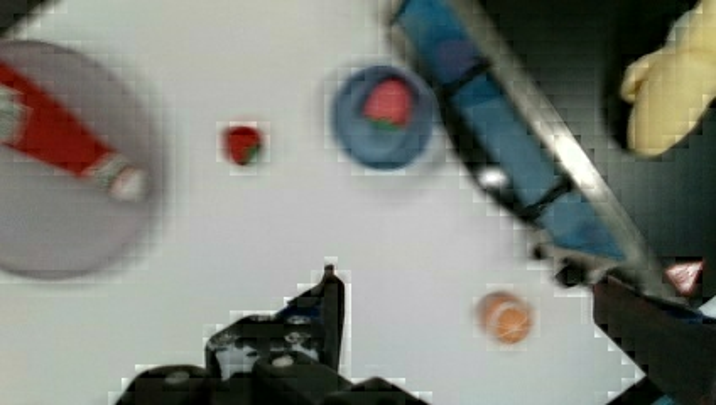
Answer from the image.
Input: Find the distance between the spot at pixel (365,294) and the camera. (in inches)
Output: approximately 22.2 inches
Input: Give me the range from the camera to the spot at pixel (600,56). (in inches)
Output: approximately 21.7 inches
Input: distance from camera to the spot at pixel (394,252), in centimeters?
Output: approximately 56.3 centimeters
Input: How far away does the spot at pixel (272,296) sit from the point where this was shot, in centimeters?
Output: approximately 55.8 centimeters
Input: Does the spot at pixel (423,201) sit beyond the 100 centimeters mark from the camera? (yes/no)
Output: no
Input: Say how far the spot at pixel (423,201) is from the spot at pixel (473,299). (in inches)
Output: approximately 4.7 inches
